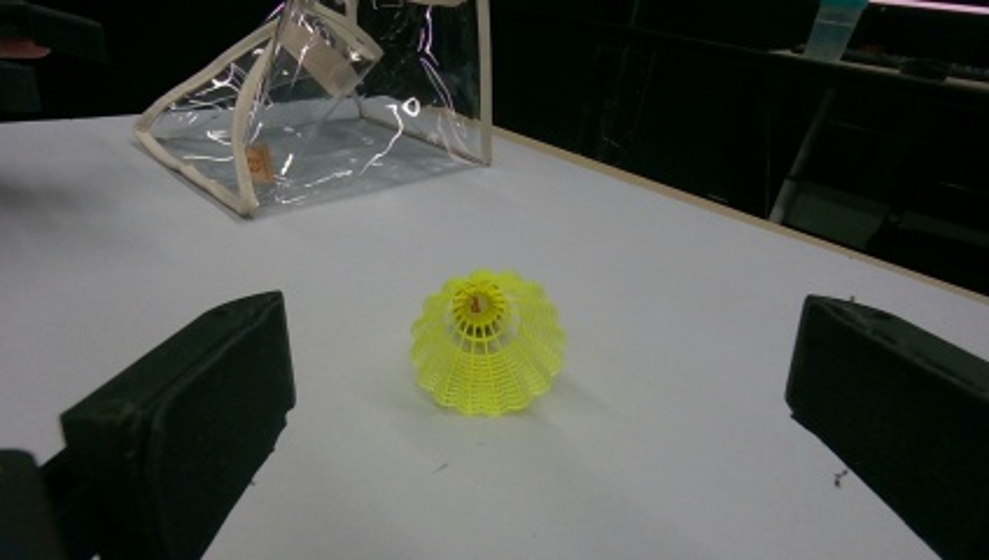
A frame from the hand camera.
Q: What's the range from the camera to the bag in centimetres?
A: 56.6 cm
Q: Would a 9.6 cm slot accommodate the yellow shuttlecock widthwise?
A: yes
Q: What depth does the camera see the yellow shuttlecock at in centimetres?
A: 25.9 cm
